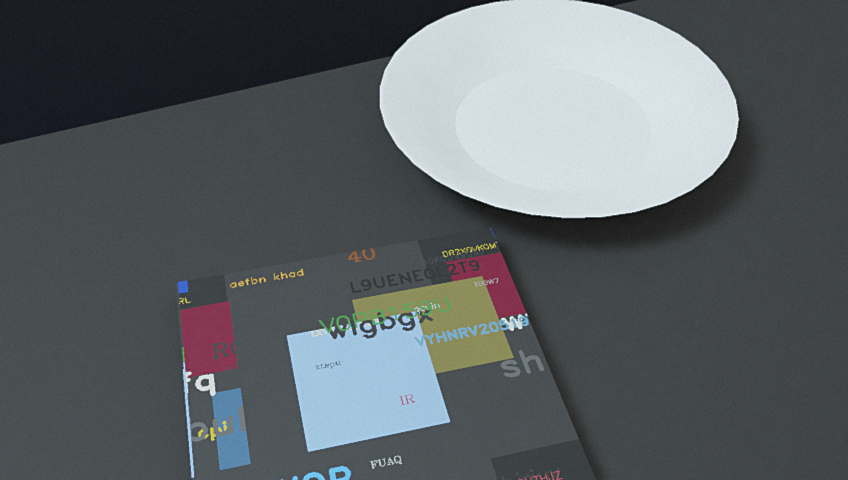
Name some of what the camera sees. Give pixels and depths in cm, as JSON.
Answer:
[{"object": "plate", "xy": [558, 108], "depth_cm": 48.8}]

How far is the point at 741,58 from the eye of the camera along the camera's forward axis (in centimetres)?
52.6

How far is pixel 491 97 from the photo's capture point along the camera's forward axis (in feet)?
1.621

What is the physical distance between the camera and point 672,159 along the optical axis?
450mm

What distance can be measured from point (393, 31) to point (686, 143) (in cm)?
32.4

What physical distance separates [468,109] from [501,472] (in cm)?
21.6

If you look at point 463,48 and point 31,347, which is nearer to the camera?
point 31,347

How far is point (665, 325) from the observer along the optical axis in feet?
1.286

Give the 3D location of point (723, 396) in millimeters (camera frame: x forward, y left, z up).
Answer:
(367, -117, -61)

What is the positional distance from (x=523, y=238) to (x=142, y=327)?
171 millimetres

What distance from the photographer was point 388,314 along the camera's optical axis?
0.381 meters

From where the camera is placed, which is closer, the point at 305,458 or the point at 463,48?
the point at 305,458

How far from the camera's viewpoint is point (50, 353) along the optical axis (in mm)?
381

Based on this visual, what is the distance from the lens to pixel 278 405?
13.79 inches

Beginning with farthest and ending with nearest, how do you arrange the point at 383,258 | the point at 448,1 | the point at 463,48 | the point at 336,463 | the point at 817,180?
the point at 448,1
the point at 463,48
the point at 817,180
the point at 383,258
the point at 336,463

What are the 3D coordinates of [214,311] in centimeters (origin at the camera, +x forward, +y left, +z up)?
(38.2, 8.5, -2.9)

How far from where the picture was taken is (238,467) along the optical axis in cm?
33.2

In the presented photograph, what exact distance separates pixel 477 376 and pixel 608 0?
507 mm
